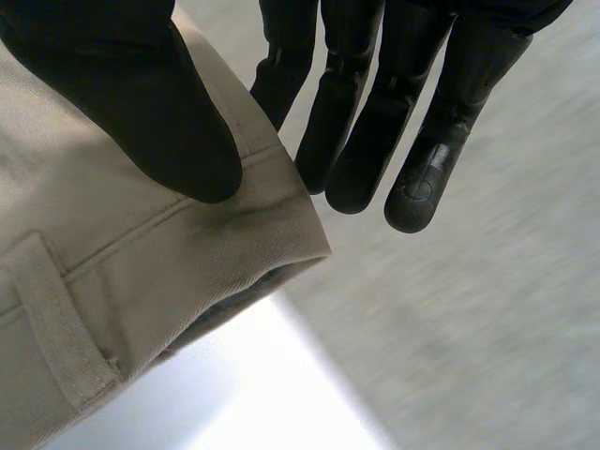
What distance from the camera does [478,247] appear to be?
531 mm

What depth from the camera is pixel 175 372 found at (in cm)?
37.4

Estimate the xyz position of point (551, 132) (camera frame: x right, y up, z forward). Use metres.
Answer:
(0.343, 0.120, 0.492)

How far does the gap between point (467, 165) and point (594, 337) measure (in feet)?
0.924

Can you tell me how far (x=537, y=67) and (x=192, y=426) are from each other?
0.606m

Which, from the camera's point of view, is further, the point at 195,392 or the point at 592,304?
the point at 592,304

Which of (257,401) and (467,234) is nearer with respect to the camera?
(257,401)

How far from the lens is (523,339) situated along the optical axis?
0.515 meters

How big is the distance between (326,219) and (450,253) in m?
0.199

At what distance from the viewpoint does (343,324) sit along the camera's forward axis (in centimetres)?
61.4

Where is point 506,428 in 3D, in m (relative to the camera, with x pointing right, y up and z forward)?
(0.303, -0.299, 0.527)

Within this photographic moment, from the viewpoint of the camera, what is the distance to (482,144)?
525 mm

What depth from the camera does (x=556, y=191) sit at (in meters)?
0.493

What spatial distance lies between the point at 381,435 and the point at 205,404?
1.139 feet

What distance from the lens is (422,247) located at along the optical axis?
561mm

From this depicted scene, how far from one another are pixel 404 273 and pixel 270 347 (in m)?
0.232

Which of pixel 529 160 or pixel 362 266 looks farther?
pixel 362 266

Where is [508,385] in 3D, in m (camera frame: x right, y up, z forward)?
(0.304, -0.235, 0.524)

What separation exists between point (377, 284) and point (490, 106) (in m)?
0.309

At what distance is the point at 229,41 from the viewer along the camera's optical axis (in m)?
0.676

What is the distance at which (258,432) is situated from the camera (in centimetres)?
39.9
